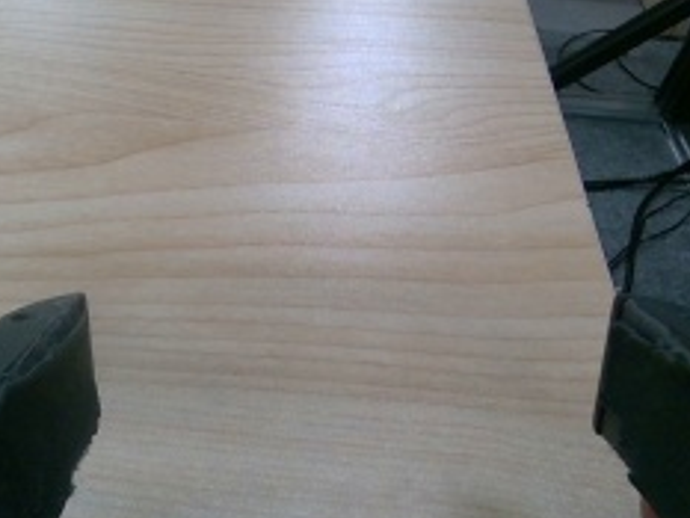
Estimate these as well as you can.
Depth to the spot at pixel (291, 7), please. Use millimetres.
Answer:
approx. 230 millimetres
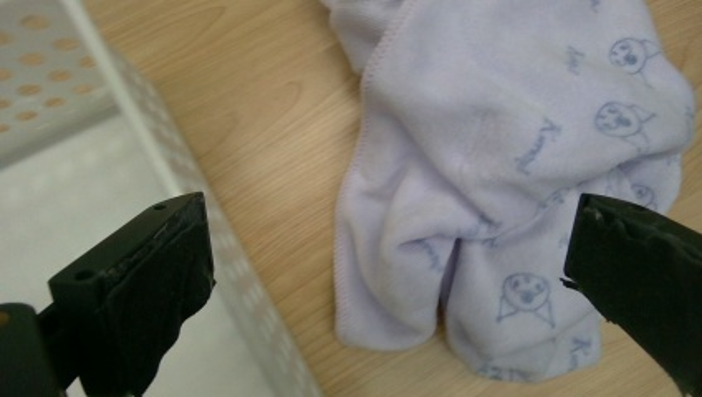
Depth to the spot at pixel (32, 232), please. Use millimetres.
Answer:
approx. 198 millimetres
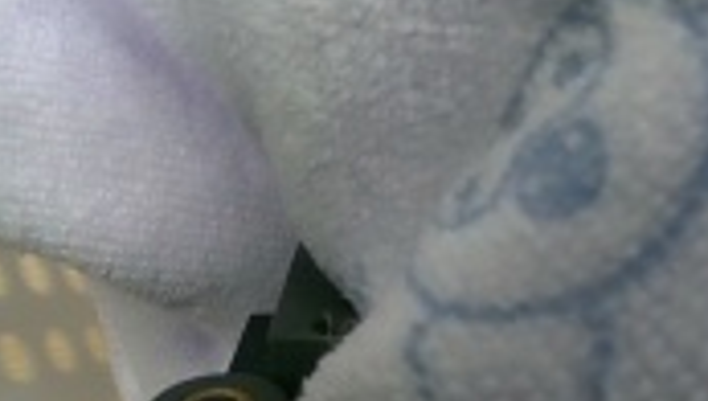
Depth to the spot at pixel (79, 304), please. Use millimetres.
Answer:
approx. 175 millimetres
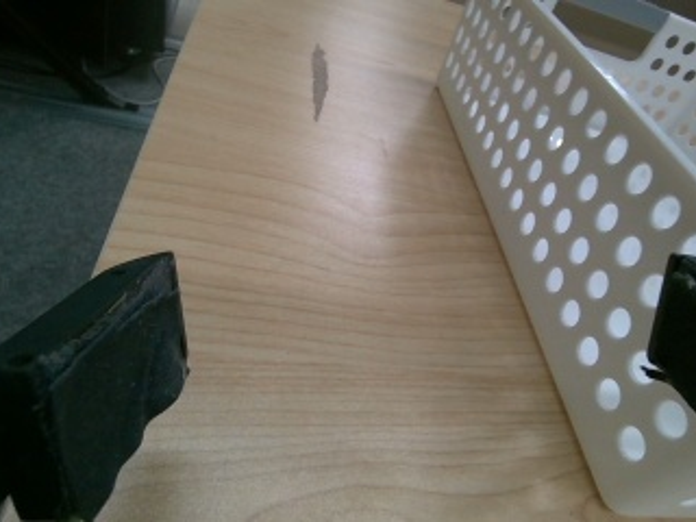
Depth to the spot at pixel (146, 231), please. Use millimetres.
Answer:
approx. 159 millimetres
